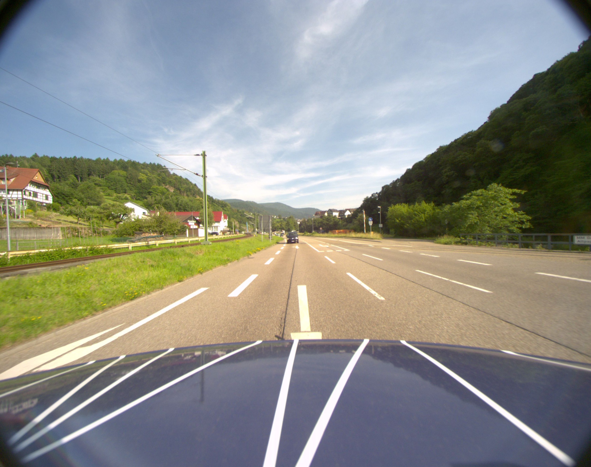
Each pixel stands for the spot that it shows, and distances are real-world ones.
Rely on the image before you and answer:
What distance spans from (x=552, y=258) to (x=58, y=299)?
19310 millimetres

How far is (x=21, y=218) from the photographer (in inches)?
1313

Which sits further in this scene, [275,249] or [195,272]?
[275,249]

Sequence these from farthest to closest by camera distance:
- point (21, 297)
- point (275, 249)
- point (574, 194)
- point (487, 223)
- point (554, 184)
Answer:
point (554, 184), point (574, 194), point (487, 223), point (275, 249), point (21, 297)

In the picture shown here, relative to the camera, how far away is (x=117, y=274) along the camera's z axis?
21.7 feet

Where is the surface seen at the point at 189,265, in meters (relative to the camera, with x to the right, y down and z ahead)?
(-4.80, 1.33, 9.27)

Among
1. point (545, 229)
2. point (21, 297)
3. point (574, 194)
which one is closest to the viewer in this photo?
point (21, 297)

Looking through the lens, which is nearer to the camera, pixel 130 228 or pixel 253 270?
pixel 253 270

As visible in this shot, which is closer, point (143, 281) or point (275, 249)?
point (143, 281)

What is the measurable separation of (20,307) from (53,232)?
41.0 metres

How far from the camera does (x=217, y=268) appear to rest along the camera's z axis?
1035cm

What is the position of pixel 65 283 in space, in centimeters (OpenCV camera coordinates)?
(-595, 122, 535)

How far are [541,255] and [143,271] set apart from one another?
19824 mm

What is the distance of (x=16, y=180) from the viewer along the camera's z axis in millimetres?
50690

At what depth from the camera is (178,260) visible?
9.93 metres

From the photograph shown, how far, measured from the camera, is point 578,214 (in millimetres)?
52088

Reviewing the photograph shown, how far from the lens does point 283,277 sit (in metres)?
8.20

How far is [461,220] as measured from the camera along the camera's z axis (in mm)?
26807

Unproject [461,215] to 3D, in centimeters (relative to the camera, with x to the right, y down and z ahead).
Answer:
(2209, -275, 2787)

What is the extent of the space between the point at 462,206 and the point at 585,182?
7181 centimetres

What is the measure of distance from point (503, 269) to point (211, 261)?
42.7 ft

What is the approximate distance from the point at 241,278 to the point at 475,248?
1746 centimetres

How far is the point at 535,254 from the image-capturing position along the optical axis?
1202 cm
